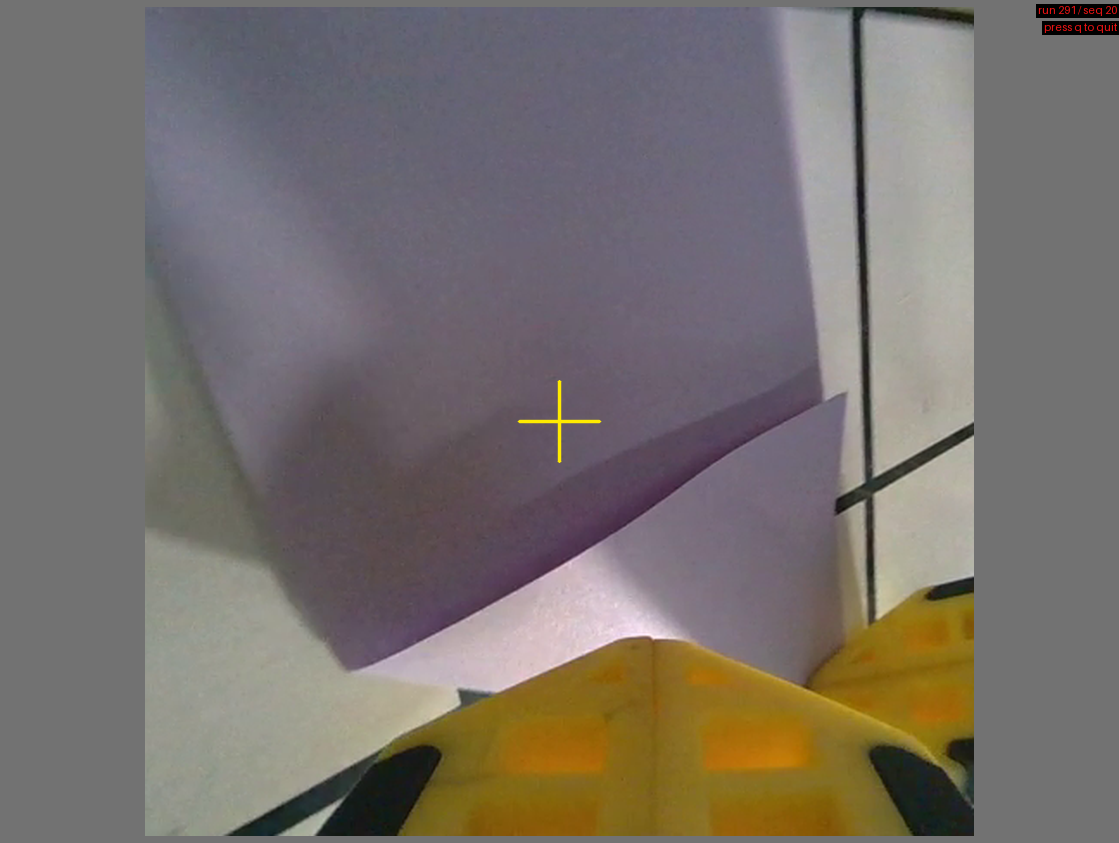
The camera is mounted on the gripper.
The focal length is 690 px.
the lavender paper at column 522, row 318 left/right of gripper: Left.
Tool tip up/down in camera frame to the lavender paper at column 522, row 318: Up.
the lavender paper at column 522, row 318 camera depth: 9 cm.
